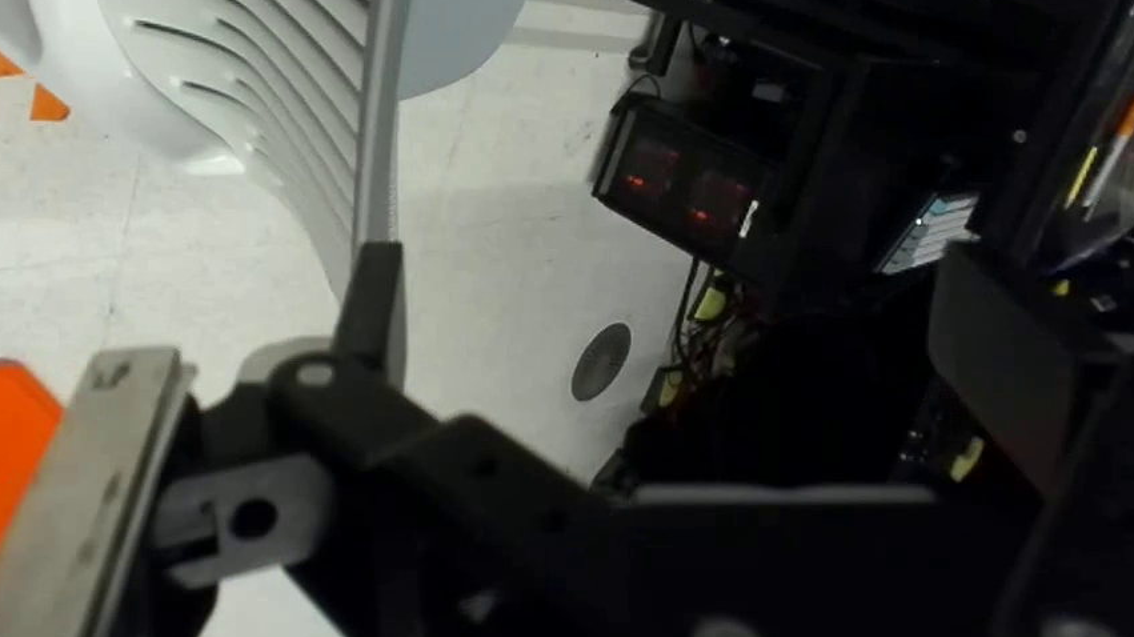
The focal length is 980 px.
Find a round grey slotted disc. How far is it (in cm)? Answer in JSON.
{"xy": [600, 365], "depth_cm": 244.3}
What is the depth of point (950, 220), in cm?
111.7
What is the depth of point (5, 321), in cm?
129.2
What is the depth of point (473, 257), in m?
1.919
